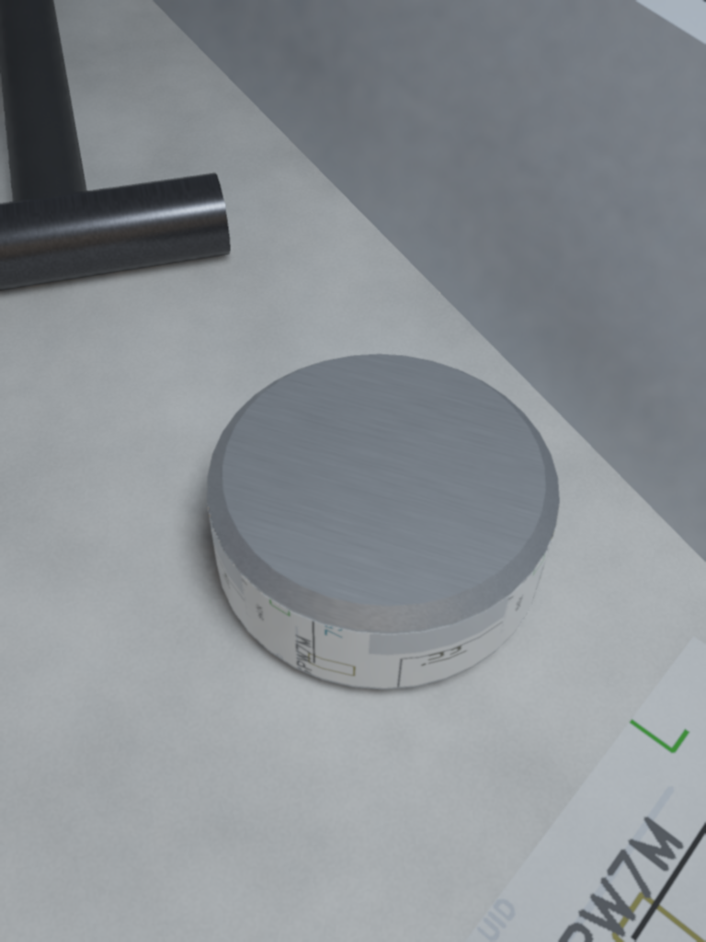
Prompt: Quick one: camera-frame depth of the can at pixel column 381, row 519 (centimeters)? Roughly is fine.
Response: Relative to the camera, the can at pixel column 381, row 519 sits at a depth of 23 centimetres.

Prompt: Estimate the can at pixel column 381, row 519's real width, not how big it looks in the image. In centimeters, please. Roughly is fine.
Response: A gripper closing on the can at pixel column 381, row 519 needs an opening of about 8 centimetres.

